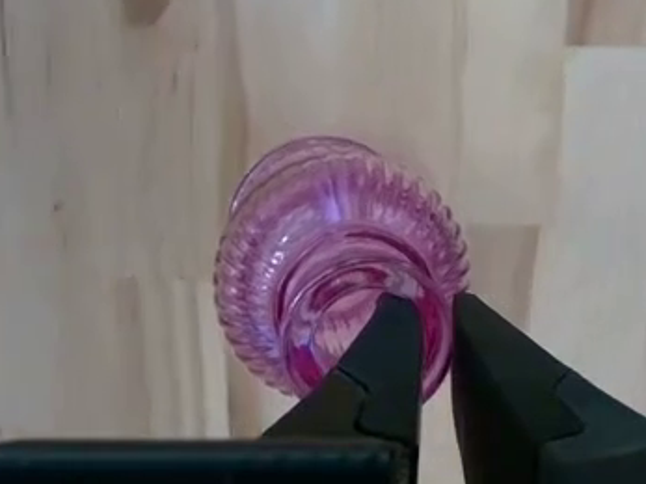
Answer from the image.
Input: How far is point (442, 190) from me, looking through this camera? Report lengths in inches.
Output: ~9.2 in
Input: What is the depth value of point (313, 255)? Report lengths in inches.
Output: ~4.6 in
Input: quick q: point (339, 432) farther from cam than point (637, 201)? True or false?
Output: false
Input: how far away is point (637, 201) from point (444, 69)
Report lengths in inches.
Output: ~3.9 in
Input: Work out how far point (8, 19) is from the camera's viewpoint. Report lengths in inches.
Output: ~8.5 in
Input: i need the depth for point (444, 69)
Report lengths in inches.
Output: ~8.9 in
Input: What is the depth value of point (565, 213)? Report lengths in inches.
Output: ~9.4 in
Input: how far point (339, 432) from point (442, 190)
Report lengths in inches.
Output: ~7.2 in
